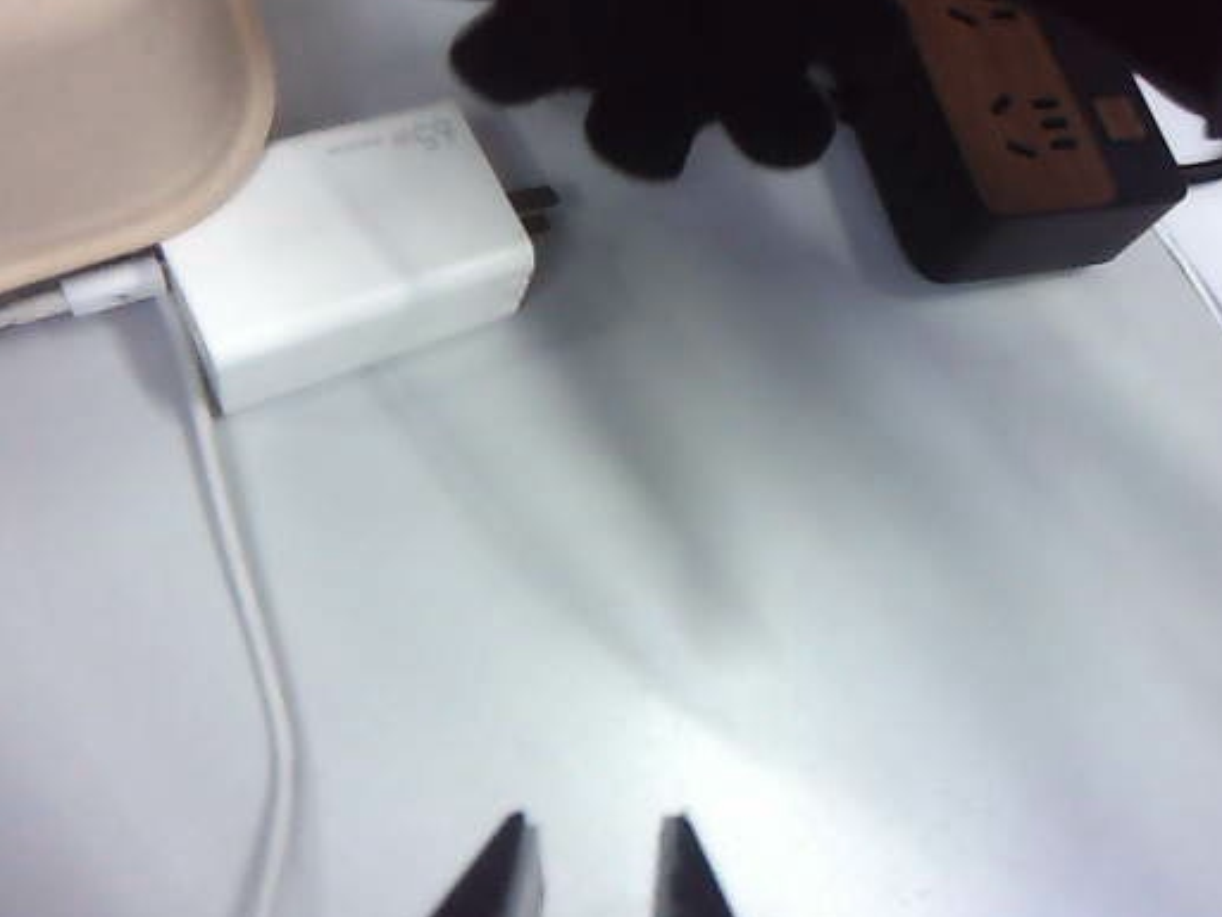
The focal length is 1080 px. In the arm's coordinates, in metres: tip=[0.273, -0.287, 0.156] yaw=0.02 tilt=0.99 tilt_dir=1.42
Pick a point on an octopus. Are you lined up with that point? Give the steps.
Octopus: at (637, 17)
Spot straight below the gripper: (472, 889)
Error right in the image ≈ 0.007 m
Error up in the image ≈ 0.146 m
Image right, in the arm's axes = (cos(yaw), sin(yaw)) = (cos(0.02), sin(0.02)) = (1.000, 0.020)
Image up, in the arm's axes = (-sin(yaw), cos(yaw)) = (-0.020, 1.000)
Move = error right × image right + error up × image up = 0.007 × (1.000, 0.020) + 0.146 × (-0.020, 1.000) = (0.004, 0.146) m
Goal = tip + move = (0.273, -0.287) + (0.004, 0.146) = (0.277, -0.141) m
Length of the move = √(0.004² + 0.146²) = 0.146 m
Lined up (within 0.02 m)? 0.146 ≥ 0.02, so no
